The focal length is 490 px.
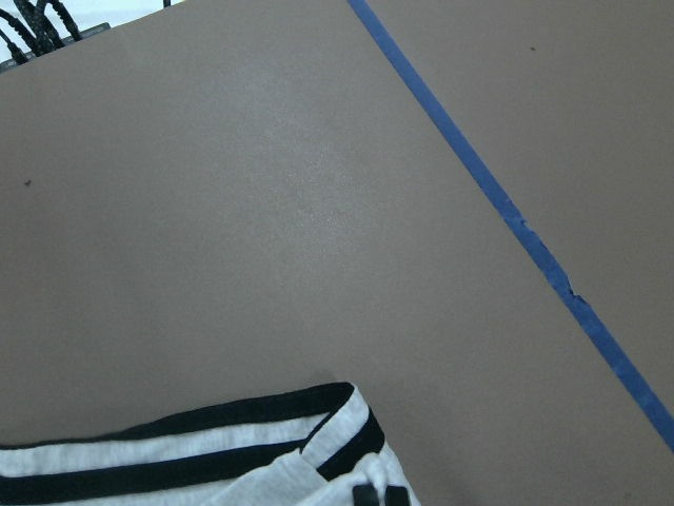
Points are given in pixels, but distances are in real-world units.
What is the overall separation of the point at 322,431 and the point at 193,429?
0.201ft

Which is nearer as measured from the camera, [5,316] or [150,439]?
[150,439]

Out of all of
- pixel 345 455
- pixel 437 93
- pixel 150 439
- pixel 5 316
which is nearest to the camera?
pixel 345 455

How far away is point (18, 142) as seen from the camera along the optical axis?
26.9 centimetres

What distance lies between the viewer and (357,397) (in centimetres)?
19.5

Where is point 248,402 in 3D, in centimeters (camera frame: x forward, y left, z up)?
(21.6, 4.0, -6.7)

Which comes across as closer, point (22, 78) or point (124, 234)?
point (124, 234)

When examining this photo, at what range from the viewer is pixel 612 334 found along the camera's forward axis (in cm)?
23.3

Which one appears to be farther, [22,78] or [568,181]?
[22,78]

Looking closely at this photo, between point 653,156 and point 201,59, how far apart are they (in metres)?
0.265

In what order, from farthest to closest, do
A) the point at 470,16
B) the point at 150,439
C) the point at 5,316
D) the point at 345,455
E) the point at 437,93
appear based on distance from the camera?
the point at 470,16 → the point at 437,93 → the point at 5,316 → the point at 150,439 → the point at 345,455

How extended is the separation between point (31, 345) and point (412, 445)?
18.2 centimetres

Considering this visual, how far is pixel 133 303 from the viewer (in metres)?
0.237

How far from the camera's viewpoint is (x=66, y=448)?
20.9cm

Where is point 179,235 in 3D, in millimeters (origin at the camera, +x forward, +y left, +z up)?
(250, 82, 8)

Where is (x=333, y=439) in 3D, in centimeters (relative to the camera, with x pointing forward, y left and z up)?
(18.8, 0.2, -7.2)

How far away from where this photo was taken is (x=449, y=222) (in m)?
0.254

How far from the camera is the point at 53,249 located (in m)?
0.246

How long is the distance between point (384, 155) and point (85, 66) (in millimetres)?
186

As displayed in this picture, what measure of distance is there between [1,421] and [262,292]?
0.128 m

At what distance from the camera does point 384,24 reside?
304 millimetres

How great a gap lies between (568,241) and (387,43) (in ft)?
0.519

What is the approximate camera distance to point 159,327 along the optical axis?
0.763 ft
